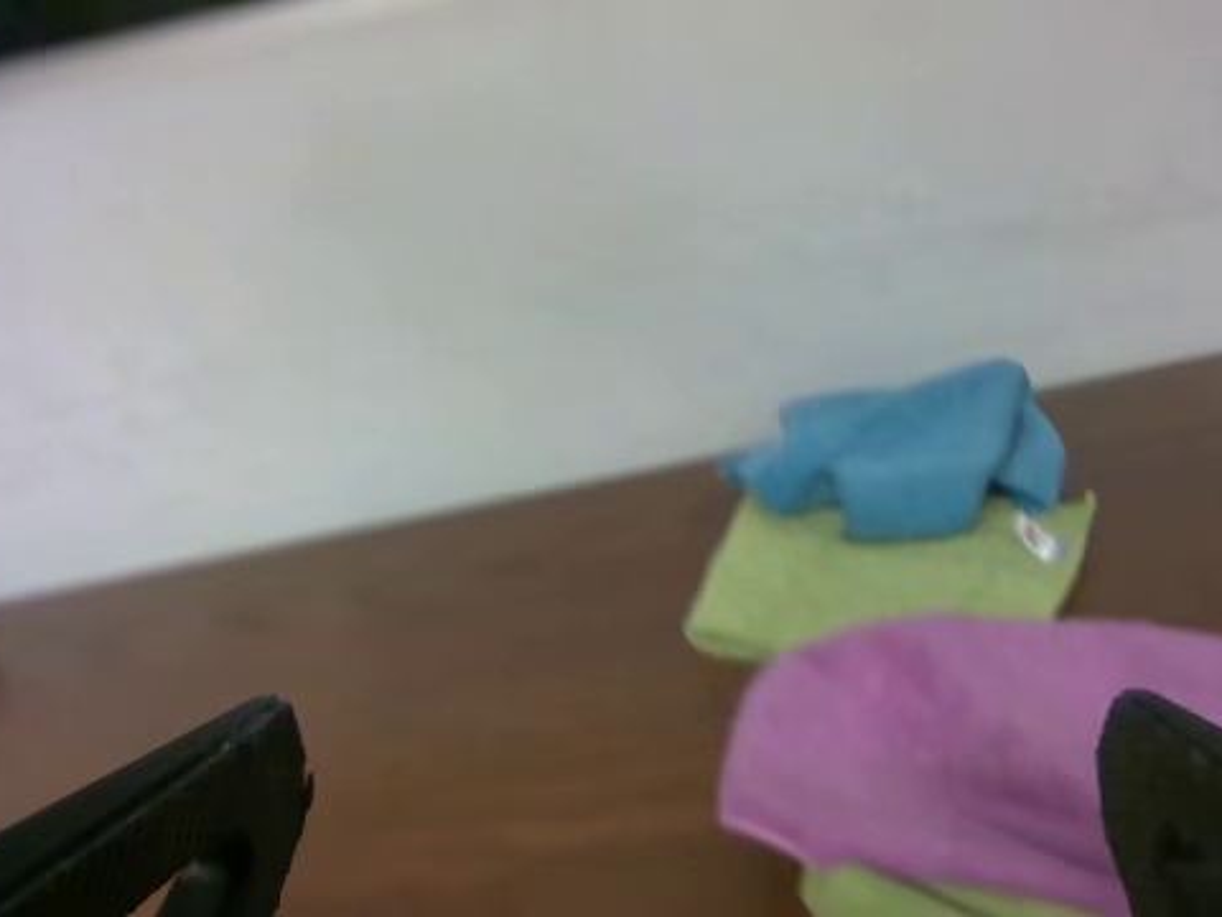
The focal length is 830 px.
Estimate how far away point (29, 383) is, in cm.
64.4
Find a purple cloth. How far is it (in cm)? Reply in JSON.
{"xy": [915, 734], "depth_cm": 33.1}
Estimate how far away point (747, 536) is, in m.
0.51
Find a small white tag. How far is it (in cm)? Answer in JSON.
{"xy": [1045, 546], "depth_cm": 45.7}
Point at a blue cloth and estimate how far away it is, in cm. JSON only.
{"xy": [897, 457], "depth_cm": 49.1}
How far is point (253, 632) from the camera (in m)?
0.56
